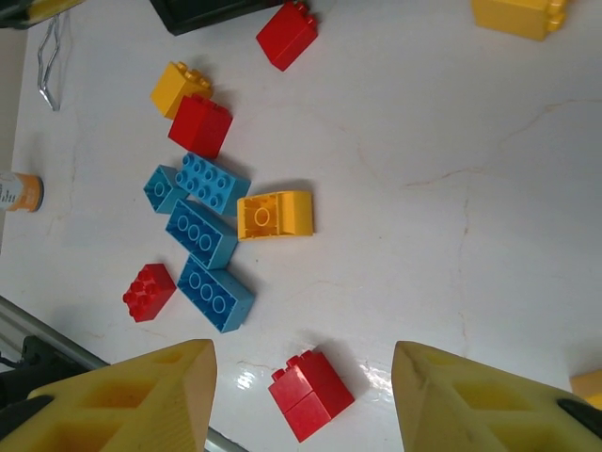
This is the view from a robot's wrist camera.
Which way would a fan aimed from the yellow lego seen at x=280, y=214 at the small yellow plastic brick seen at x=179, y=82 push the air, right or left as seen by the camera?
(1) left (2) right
1
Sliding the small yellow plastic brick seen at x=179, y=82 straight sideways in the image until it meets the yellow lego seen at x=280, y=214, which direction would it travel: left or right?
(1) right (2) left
1
